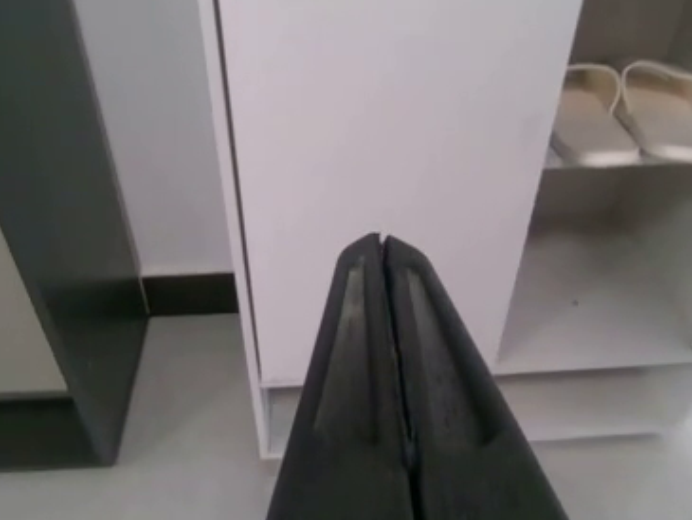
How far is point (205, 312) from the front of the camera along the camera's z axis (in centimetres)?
79.3

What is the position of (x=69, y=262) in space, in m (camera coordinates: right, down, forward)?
(-0.241, 0.003, 0.534)

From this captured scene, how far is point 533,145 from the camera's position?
432mm

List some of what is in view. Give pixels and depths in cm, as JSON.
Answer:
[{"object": "floor", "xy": [182, 407], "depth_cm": 67.6}]

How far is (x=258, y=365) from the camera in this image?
1.786ft

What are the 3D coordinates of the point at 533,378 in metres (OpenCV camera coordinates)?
(0.207, 0.131, 0.683)

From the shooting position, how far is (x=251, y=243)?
1.501ft

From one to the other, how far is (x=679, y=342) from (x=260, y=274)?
41.6cm

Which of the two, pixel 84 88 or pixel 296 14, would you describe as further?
pixel 84 88

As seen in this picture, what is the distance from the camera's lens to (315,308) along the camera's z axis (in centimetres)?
50.5

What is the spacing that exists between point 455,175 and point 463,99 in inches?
2.20

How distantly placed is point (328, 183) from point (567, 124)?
0.226m

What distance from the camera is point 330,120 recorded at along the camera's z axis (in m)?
0.404

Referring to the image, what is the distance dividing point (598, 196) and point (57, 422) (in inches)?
25.88

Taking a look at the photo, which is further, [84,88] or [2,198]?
[84,88]

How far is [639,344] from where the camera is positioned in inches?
23.80

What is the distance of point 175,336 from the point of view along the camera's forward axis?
76.1cm

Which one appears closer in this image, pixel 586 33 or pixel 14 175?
pixel 14 175
